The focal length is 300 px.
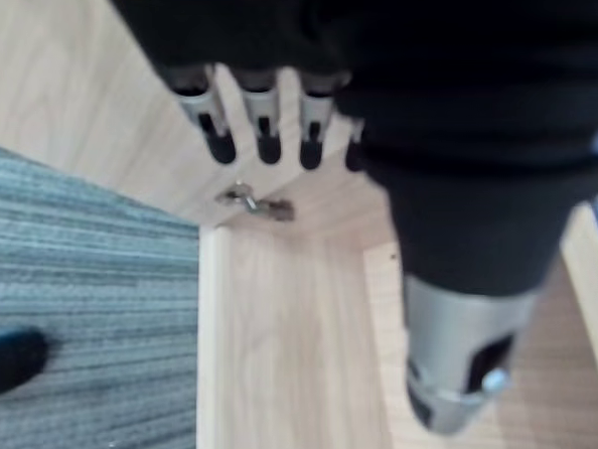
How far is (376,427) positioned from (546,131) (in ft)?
2.136

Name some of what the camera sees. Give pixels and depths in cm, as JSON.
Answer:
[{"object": "metal hinge", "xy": [254, 201], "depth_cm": 37.5}]

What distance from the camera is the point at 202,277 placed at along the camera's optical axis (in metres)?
0.474

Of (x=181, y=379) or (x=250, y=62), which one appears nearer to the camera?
(x=250, y=62)

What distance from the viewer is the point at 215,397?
15.70 inches

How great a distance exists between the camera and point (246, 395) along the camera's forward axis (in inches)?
16.16

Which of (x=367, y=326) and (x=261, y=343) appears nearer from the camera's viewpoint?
(x=261, y=343)

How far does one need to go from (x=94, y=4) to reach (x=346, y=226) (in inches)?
15.15

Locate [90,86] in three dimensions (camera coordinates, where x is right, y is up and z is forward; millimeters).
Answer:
(-157, 104, 235)

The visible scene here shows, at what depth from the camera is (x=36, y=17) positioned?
189 mm

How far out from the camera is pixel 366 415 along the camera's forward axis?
544 millimetres

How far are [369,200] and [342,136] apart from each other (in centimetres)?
14.8

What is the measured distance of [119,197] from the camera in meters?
0.443

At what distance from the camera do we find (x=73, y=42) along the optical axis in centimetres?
20.3

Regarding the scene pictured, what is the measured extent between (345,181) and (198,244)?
285 mm

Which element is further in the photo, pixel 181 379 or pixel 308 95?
pixel 181 379

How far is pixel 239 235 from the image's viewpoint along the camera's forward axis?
474 millimetres

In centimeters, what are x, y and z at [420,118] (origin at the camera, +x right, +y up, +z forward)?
(1.7, 1.5, 4.2)
